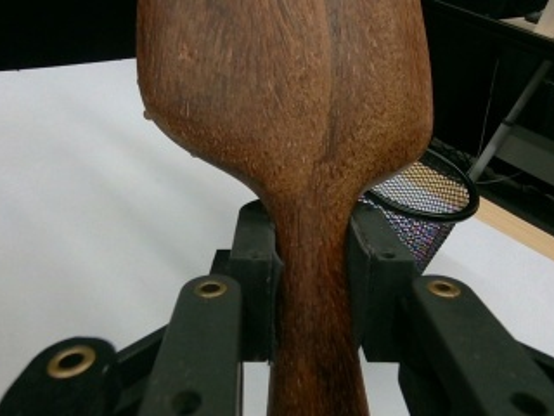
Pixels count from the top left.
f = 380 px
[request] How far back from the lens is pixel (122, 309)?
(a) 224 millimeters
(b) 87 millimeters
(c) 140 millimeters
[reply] (a)
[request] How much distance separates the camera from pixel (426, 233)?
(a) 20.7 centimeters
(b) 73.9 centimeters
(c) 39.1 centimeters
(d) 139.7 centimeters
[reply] (a)
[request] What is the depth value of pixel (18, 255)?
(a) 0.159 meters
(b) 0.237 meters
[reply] (b)
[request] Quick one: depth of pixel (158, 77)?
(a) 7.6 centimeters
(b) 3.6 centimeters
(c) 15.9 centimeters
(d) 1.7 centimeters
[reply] (a)
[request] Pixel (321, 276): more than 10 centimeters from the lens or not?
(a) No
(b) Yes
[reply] (a)
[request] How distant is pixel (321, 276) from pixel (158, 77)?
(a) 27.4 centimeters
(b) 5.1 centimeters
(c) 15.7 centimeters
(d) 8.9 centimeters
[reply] (b)
